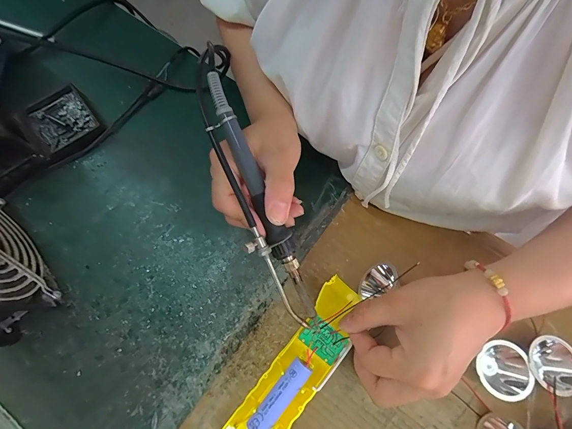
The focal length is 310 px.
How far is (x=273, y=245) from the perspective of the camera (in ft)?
0.74

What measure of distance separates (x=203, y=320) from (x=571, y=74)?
0.31 meters

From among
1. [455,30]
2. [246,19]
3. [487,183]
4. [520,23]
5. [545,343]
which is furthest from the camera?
[246,19]

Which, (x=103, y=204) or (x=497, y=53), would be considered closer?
(x=497, y=53)

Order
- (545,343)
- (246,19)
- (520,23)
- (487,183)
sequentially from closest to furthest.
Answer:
1. (520,23)
2. (487,183)
3. (545,343)
4. (246,19)

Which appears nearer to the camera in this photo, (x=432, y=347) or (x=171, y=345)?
(x=432, y=347)

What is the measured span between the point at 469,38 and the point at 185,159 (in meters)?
0.29

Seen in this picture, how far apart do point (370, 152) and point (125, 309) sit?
10.43 inches

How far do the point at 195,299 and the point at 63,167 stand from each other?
0.20 m

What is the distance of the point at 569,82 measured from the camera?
153 millimetres

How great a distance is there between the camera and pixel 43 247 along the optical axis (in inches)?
11.83

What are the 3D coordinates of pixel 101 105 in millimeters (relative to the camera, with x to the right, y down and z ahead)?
(-215, -126, 357)

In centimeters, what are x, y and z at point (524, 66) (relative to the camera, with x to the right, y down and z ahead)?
(12.9, -8.0, 16.6)

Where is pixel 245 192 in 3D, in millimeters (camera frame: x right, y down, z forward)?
(-30, -16, 230)

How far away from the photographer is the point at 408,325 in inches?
8.31

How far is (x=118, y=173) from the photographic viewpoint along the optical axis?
0.33m

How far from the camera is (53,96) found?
327 mm

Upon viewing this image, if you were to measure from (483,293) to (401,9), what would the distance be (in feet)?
0.61

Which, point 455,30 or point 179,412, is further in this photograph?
point 179,412

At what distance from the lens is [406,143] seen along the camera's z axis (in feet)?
0.73

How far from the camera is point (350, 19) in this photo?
0.20 meters

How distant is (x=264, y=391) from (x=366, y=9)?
29.4 cm

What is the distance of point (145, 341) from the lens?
0.28m
